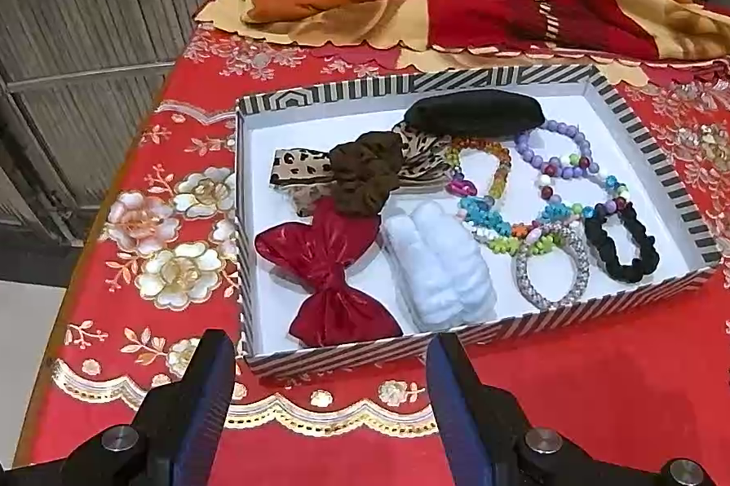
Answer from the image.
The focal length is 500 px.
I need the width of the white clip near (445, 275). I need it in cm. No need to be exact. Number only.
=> 5
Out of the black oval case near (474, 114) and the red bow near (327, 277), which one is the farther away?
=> black oval case
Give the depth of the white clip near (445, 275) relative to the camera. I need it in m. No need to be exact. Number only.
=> 0.29
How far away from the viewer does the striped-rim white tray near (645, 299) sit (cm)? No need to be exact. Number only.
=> 29
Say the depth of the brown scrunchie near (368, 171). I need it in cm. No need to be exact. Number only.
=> 33
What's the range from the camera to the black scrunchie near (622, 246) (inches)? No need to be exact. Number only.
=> 13
